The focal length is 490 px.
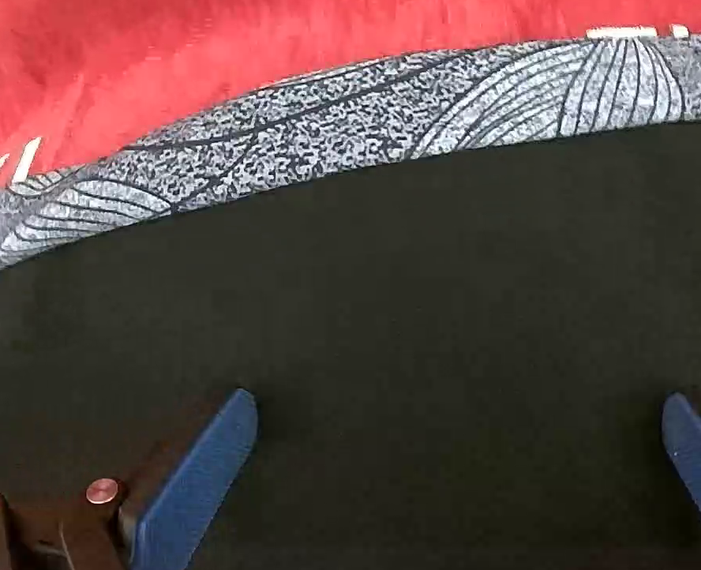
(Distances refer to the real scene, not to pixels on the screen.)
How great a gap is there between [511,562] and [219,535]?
0.075 metres

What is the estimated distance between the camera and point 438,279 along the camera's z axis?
12.3 centimetres

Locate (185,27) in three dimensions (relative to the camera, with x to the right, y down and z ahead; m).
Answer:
(-0.064, -0.090, 0.151)

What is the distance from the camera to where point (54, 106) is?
0.542 feet

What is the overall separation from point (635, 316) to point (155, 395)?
0.447 ft

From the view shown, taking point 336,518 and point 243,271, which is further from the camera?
point 243,271

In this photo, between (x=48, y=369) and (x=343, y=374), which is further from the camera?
(x=48, y=369)

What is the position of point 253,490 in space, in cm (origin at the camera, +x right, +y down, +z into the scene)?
(-2.8, 5.4, 11.9)

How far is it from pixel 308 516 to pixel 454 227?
0.280 ft

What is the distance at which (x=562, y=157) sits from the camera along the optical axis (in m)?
0.125

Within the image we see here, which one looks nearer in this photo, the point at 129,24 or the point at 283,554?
the point at 283,554

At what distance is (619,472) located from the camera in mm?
96

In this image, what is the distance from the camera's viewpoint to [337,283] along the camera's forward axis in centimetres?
13.0

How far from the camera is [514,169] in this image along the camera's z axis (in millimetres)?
127

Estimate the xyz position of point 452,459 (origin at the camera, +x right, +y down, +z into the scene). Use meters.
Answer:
(0.023, 0.042, 0.109)

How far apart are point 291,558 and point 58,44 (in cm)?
20.7

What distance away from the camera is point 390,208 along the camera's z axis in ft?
0.432

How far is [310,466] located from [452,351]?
0.154 ft

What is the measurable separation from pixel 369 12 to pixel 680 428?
0.141 m

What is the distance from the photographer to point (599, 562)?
9.0 centimetres

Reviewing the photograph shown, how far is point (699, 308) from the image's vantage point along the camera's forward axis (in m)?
0.100
